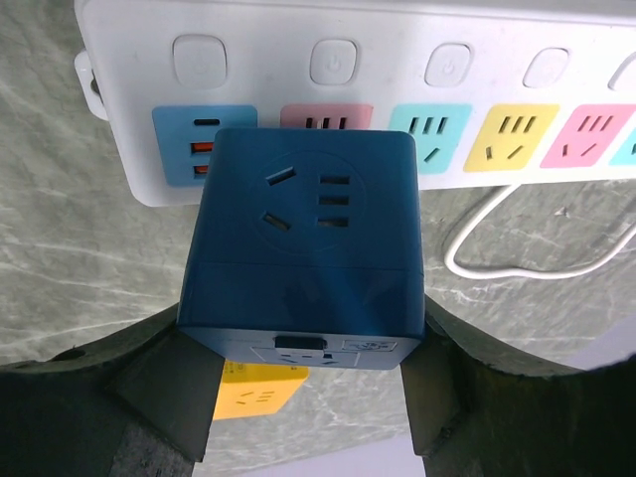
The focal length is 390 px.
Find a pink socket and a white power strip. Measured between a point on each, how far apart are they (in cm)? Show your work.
Pink socket: at (298, 116), depth ≈ 13.4 cm
White power strip: at (397, 40), depth ≈ 12.1 cm
Offset in the image plane ≈ 3.8 cm
Depth offset = 13.4 - 12.1 = 1.3 cm
Total distance = √(offset in the image plane² + depth offset²) = √(3.8² + 1.3²) = 4.0 cm
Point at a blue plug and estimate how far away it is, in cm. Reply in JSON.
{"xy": [303, 248], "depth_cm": 9.8}
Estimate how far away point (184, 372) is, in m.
0.101
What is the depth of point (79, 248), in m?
0.199
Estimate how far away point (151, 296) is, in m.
0.243
